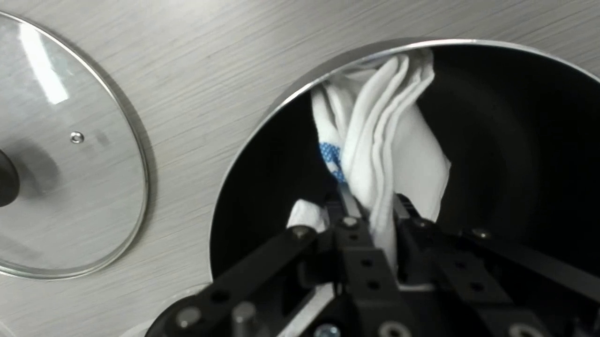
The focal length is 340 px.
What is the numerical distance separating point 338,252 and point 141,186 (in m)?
0.233

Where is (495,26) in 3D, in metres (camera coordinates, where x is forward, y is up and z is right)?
(0.238, 0.099, 0.135)

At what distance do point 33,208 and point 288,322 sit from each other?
1.005 feet

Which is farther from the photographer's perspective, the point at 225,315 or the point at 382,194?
the point at 382,194

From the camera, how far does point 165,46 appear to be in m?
0.254

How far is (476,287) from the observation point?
0.293ft

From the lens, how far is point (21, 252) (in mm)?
328

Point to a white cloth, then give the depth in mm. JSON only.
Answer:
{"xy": [375, 140], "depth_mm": 157}

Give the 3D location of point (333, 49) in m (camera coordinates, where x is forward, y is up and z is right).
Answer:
(0.250, 0.088, 0.024)

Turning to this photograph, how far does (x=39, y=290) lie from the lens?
35.0cm

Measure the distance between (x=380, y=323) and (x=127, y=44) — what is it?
0.865 feet

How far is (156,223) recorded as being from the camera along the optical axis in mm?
313

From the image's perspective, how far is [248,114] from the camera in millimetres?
270

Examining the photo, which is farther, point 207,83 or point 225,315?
point 207,83

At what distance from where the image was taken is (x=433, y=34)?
0.243 metres

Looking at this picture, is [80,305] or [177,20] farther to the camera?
[80,305]

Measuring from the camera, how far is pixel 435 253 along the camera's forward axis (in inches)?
4.11

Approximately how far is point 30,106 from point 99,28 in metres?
0.087
